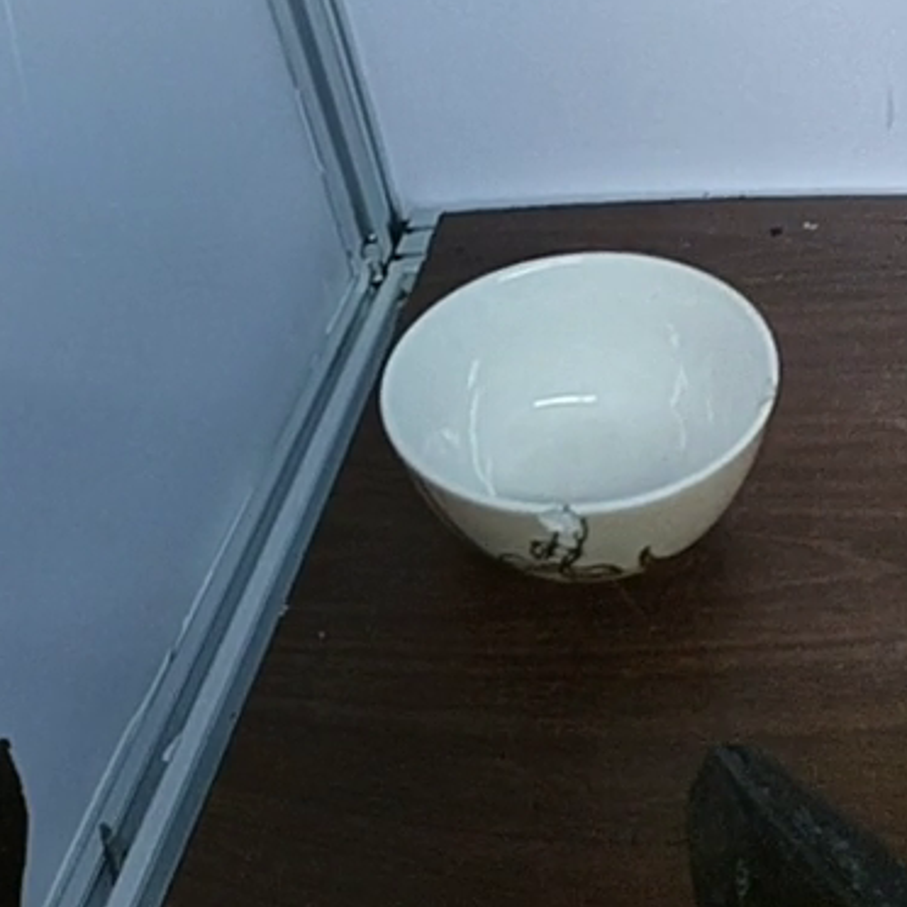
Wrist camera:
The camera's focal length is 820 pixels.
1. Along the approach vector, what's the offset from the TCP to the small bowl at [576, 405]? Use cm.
18.0
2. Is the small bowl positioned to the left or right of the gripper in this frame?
right
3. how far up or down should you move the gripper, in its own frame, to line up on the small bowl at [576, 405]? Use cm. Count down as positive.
3.4
